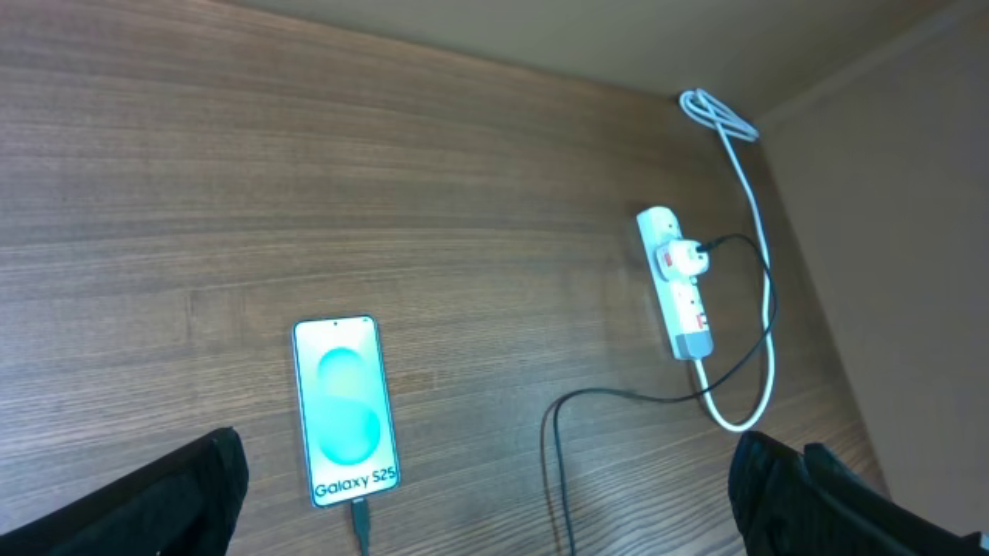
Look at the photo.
Input: In 3D, how far are the fingertips from the phone in mm?
Output: 340 mm
